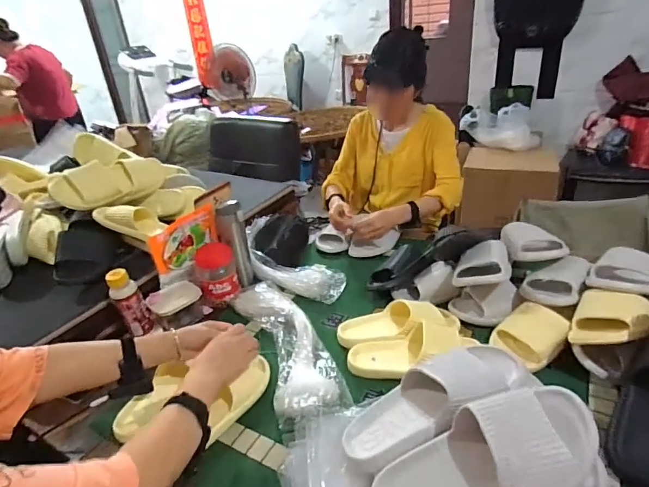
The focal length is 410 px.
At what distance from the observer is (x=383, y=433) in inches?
22.80

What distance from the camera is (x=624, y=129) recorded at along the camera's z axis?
5.811 ft

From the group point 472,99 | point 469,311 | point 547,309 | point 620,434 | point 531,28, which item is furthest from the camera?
point 472,99

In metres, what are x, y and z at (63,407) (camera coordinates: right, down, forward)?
(-0.474, 0.298, 0.749)

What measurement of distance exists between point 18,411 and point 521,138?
2152mm

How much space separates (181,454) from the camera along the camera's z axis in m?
0.502

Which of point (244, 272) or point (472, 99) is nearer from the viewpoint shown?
point (244, 272)

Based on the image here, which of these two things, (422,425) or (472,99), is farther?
(472,99)

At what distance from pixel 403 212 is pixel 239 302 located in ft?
1.651

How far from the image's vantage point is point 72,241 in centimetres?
94.8

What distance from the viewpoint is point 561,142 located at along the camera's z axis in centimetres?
210.0

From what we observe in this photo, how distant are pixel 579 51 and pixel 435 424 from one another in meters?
2.040

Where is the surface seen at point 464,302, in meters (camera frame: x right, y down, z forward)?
(0.290, 0.121, 0.851)

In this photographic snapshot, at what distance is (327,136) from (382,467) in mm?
2477

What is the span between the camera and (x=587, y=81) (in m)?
1.921

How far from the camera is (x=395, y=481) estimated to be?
0.519 metres

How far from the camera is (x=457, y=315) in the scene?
832 mm

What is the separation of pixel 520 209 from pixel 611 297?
0.570 m

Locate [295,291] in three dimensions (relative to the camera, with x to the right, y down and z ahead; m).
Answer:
(-0.069, 0.115, 0.994)

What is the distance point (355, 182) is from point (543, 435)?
3.317 feet

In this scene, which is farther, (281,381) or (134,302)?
(134,302)

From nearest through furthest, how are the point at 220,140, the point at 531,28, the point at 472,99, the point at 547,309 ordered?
the point at 547,309 → the point at 220,140 → the point at 531,28 → the point at 472,99

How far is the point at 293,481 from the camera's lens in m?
0.570
